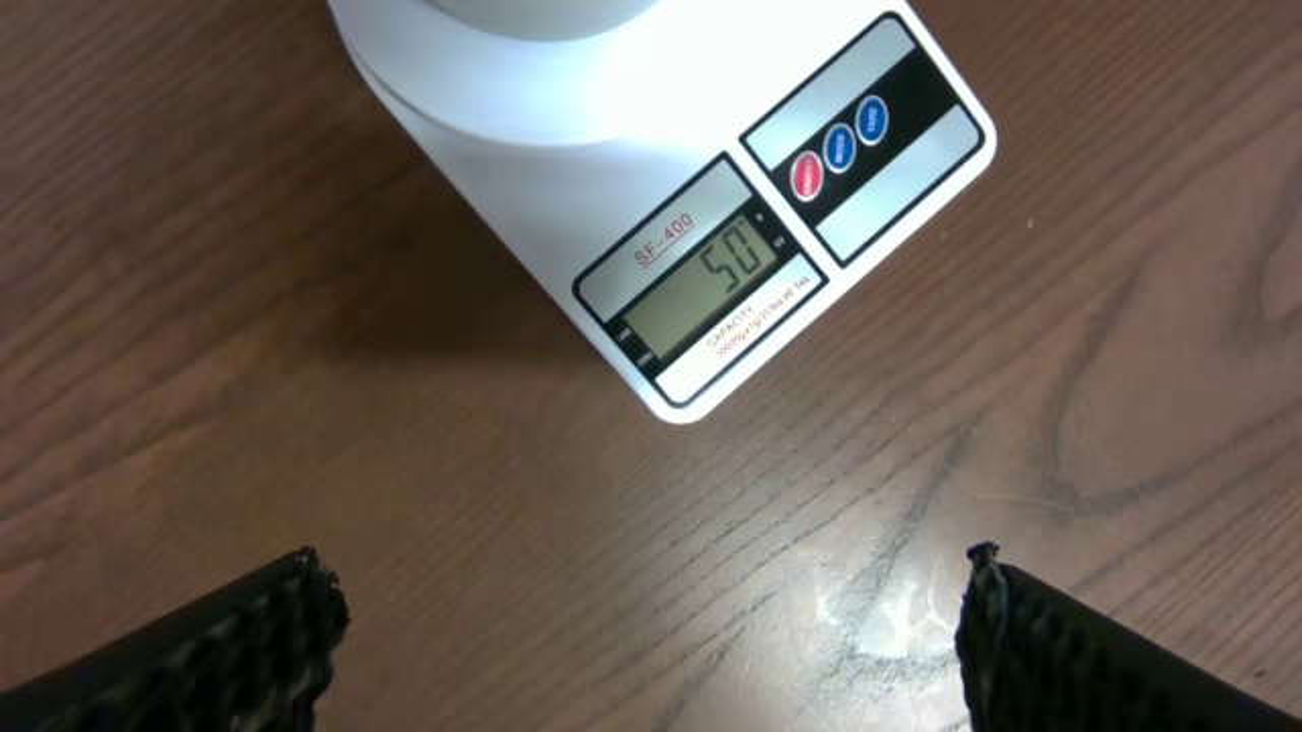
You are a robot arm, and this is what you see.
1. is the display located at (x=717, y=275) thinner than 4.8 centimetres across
yes
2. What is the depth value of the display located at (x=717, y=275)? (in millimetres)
217
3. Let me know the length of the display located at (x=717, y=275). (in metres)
0.052
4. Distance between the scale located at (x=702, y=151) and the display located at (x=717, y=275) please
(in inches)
1.6
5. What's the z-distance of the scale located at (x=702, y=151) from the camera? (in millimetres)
214
